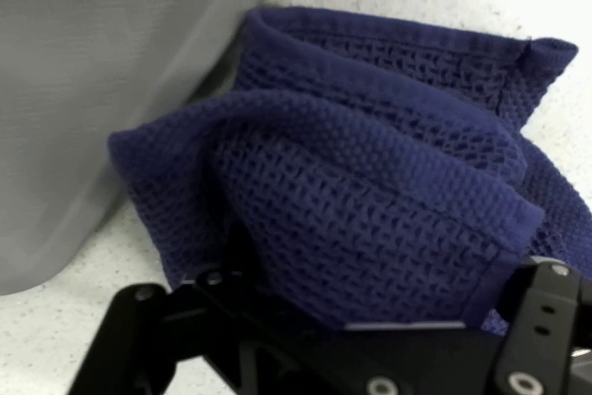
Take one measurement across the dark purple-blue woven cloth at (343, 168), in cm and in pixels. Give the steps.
Actual size ≈ 16.4 cm
Opposite edges: (113, 160), (562, 176)
Size in pixels = √((562 - 113)² + (176 - 160)²) = 449 px
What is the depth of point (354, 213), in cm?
10.9
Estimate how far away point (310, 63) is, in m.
0.119
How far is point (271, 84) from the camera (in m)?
0.122
